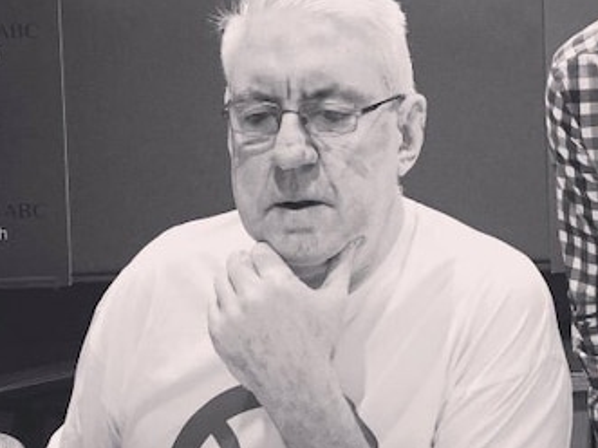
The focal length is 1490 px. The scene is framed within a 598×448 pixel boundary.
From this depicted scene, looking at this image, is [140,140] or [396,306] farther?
[140,140]

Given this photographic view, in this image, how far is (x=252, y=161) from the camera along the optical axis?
1620 millimetres

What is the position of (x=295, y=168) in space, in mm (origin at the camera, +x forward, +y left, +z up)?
(1592, 3, 58)

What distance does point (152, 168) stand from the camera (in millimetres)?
3587

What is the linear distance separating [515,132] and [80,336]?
4.29 ft

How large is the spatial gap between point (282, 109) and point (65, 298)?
8.34ft

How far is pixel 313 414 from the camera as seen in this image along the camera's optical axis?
1.47 metres

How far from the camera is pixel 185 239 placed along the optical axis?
1786 mm

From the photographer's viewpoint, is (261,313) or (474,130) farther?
(474,130)

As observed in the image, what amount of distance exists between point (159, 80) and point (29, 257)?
514 millimetres

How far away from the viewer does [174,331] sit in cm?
169

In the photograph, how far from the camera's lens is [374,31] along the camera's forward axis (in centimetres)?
165

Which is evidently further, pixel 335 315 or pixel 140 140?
pixel 140 140

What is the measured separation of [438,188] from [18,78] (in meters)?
1.00

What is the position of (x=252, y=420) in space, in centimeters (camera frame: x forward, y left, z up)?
(161, 5, -21)

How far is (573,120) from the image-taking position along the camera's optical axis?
6.75ft

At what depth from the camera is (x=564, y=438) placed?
1.57 meters

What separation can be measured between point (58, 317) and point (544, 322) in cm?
260

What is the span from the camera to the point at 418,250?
5.54ft

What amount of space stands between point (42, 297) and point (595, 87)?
7.66 feet

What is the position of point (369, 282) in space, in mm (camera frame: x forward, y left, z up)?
(1647, -77, -65)
